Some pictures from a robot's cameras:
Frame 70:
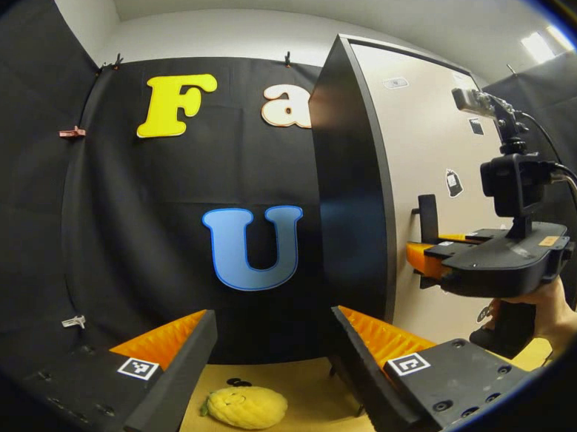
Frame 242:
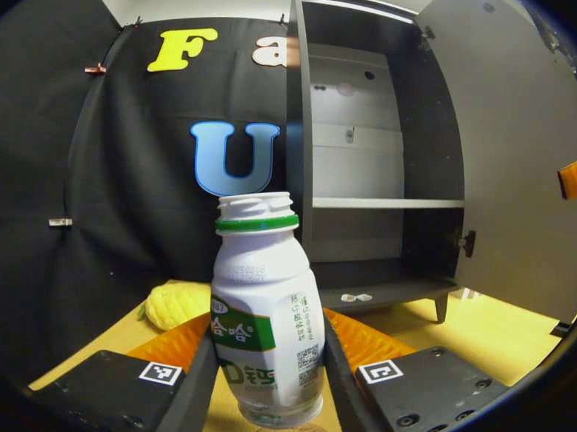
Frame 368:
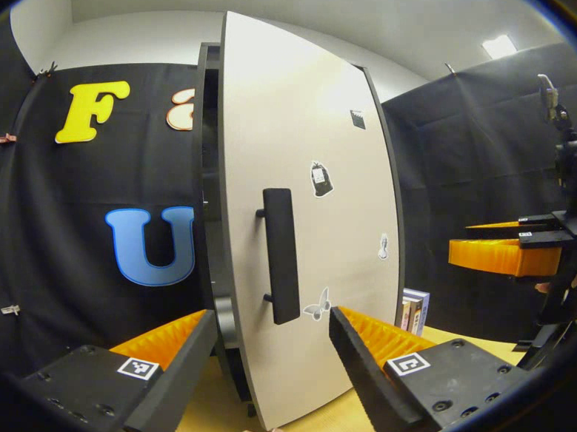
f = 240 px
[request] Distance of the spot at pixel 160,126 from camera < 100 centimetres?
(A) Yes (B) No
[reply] A
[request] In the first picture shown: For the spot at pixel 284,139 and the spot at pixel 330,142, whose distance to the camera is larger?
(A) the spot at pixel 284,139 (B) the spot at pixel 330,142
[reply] A
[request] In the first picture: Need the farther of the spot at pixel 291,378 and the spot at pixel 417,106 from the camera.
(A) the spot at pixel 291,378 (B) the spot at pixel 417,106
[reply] A
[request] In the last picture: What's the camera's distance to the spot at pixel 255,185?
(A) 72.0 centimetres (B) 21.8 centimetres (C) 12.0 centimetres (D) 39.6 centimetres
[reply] B
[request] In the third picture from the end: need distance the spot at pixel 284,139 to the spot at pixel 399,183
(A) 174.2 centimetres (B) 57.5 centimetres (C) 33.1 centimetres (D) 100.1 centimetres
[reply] B
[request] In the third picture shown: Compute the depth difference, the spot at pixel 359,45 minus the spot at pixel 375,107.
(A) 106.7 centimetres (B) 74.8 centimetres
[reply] A
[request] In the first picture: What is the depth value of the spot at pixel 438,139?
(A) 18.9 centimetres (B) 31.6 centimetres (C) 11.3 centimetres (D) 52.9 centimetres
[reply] B
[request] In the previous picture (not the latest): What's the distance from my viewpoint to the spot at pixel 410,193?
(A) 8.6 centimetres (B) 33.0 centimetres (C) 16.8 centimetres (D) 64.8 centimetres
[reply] D
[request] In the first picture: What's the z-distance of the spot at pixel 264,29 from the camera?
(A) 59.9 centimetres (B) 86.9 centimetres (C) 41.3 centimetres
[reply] B
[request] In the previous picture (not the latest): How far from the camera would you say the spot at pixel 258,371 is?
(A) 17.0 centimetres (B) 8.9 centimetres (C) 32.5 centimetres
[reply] B
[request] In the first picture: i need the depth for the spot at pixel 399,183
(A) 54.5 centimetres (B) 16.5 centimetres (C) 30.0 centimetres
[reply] C
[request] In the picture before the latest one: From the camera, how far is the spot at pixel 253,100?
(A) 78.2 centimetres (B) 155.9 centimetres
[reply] A
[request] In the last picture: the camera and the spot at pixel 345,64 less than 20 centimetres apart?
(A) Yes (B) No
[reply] B
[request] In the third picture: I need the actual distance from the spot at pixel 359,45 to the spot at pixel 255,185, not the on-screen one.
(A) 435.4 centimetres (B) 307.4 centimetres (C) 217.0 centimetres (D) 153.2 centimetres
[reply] C
